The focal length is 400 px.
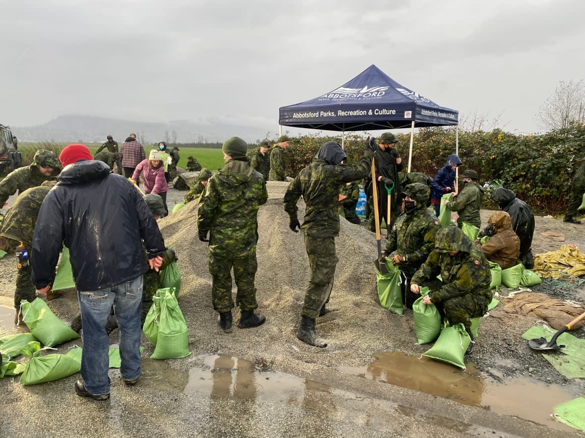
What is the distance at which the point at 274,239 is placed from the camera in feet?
20.1

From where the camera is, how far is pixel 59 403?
9.30ft

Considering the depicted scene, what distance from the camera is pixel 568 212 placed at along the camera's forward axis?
9047 millimetres

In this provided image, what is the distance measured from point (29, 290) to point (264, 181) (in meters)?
2.69

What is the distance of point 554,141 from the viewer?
10.4 metres

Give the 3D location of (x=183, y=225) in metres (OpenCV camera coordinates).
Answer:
(-1.86, 0.11, 6.76)

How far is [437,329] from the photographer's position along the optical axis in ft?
12.4

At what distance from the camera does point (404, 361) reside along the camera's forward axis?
360 centimetres

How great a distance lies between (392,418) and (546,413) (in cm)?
118

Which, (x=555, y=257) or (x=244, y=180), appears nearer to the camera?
(x=244, y=180)

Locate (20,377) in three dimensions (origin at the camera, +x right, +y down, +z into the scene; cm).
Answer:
(-216, 126, 315)

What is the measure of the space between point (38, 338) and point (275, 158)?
6.33 meters

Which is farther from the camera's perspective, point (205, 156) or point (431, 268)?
point (205, 156)

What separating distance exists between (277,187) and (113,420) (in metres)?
5.26

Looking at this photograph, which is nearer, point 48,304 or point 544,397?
point 544,397

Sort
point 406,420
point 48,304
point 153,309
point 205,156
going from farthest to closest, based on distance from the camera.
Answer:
point 205,156 → point 48,304 → point 153,309 → point 406,420

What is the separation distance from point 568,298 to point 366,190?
349cm

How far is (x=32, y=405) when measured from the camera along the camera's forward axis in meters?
2.81

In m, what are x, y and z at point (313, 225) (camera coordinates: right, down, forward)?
(0.21, 0.07, 3.97)

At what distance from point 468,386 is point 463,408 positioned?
1.15 feet

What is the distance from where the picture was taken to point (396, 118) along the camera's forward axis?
696 centimetres

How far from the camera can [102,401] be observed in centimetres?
287

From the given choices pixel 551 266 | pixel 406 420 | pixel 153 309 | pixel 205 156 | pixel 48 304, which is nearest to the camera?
pixel 406 420
